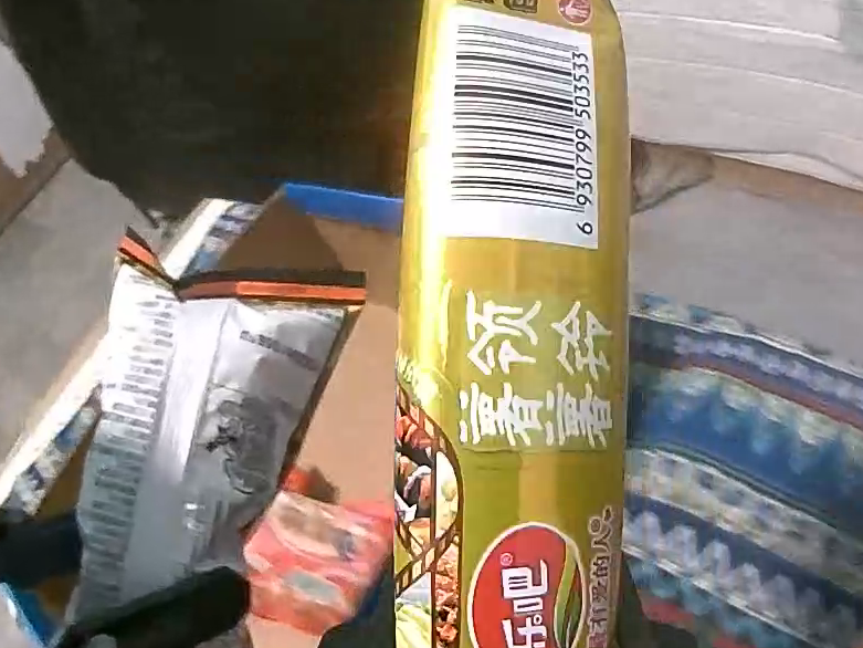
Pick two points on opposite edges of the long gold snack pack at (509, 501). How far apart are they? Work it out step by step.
Real size ≈ 3.0 cm
Edges: (398, 500), (622, 504)
Size in the image = √((622 - 398)² + (504 - 500)²) = 224 px
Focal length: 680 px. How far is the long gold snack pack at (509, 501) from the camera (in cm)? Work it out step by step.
Distance from the camera = focal length × real size / size in the image = 680 × 3.0 / 224 = 9.1 cm
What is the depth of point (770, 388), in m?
0.330
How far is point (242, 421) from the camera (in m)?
0.177
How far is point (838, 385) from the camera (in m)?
0.319
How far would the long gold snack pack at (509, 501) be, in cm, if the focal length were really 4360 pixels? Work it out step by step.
Distance from the camera = focal length × real size / size in the image = 4360 × 3.0 / 224 = 58.4 cm
